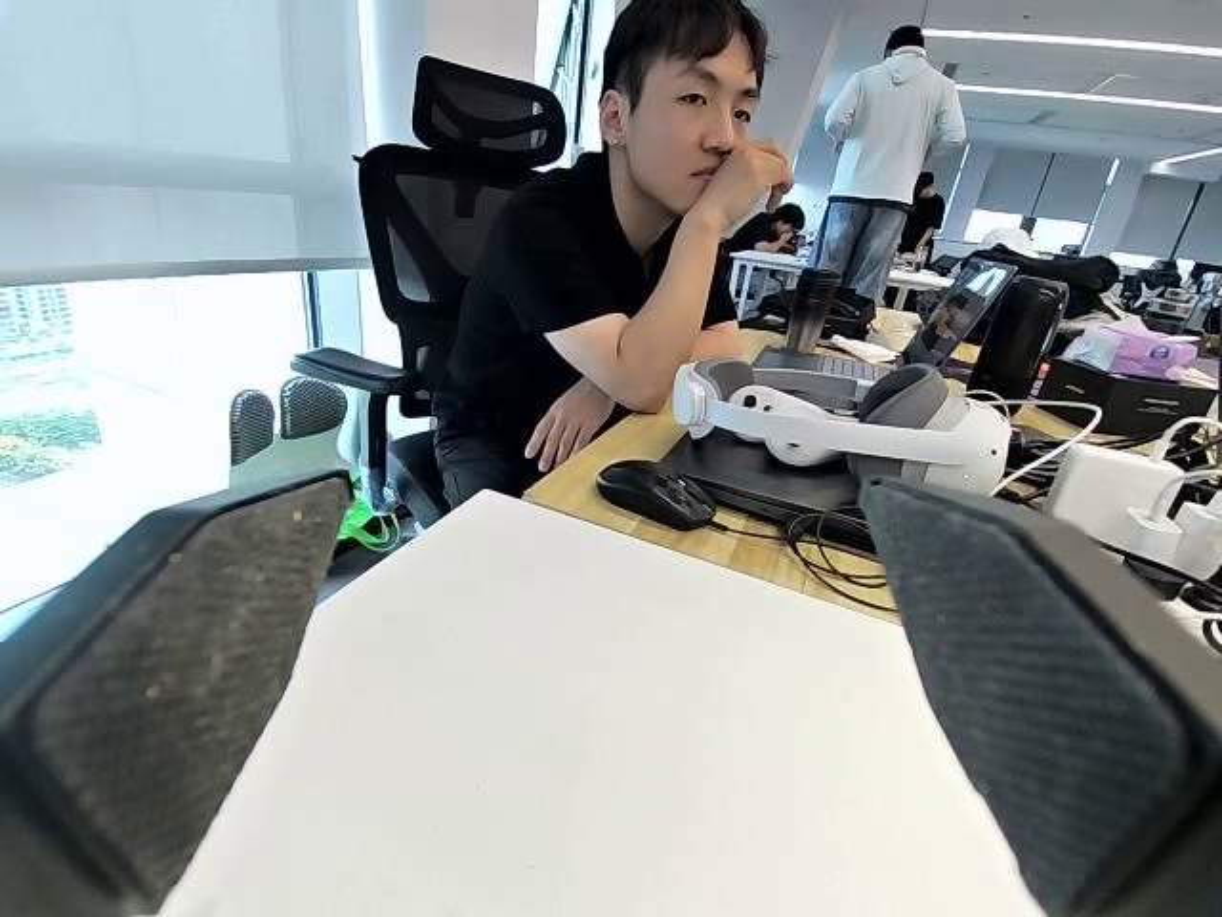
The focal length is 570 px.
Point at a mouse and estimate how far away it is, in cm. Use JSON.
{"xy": [655, 491], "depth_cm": 48.1}
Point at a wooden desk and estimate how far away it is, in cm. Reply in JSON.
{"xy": [736, 545], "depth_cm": 46.3}
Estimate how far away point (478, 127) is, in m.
1.09
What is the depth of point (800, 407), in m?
0.57
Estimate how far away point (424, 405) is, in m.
1.11
